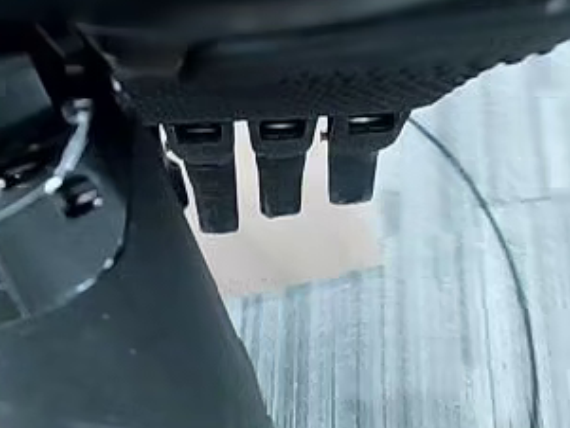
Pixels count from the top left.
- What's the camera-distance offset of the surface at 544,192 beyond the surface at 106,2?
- 70.3 centimetres
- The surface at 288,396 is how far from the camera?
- 71.1 centimetres
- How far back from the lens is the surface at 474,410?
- 65.7 centimetres
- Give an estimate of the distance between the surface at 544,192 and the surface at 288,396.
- 40.4 centimetres
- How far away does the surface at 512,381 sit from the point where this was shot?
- 66.3 centimetres
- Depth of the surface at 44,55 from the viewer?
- 6.1 centimetres
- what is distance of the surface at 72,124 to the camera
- 6.4 centimetres
